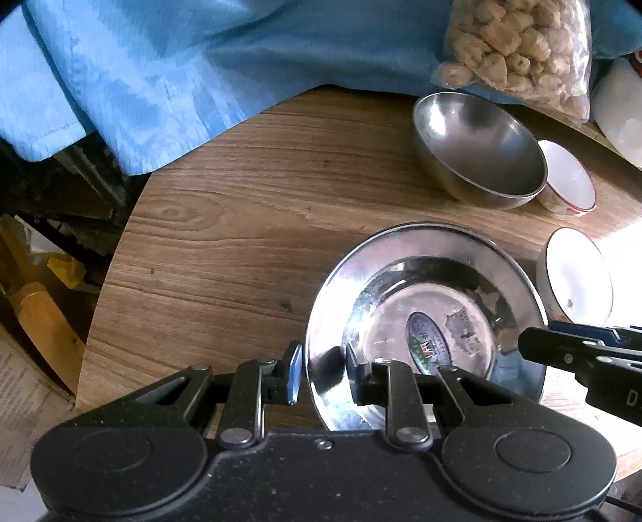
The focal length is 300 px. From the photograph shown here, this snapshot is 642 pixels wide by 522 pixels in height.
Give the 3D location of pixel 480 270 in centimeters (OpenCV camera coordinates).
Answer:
(10.1, -0.4, 17.5)

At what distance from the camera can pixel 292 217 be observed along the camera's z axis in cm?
23.2

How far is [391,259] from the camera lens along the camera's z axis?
0.177 metres

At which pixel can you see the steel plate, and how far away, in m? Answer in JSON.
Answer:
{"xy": [425, 297], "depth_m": 0.181}

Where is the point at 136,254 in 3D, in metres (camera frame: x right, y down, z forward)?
(-0.162, -0.018, 0.222)

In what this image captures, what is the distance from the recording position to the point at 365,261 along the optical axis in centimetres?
17.4

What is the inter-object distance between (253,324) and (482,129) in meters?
0.258

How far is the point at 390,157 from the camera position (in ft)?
0.838

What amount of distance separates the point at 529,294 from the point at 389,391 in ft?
0.451

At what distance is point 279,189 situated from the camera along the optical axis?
0.242 meters

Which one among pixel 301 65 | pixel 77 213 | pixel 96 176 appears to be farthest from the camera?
pixel 77 213

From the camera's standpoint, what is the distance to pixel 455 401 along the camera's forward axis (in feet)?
0.229

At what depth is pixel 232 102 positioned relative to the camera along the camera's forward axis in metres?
0.264

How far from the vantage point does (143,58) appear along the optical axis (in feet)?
0.574

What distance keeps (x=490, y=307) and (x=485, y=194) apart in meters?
0.080

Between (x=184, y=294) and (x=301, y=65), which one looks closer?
(x=184, y=294)

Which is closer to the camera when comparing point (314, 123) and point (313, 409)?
point (313, 409)

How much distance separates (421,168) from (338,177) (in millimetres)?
78
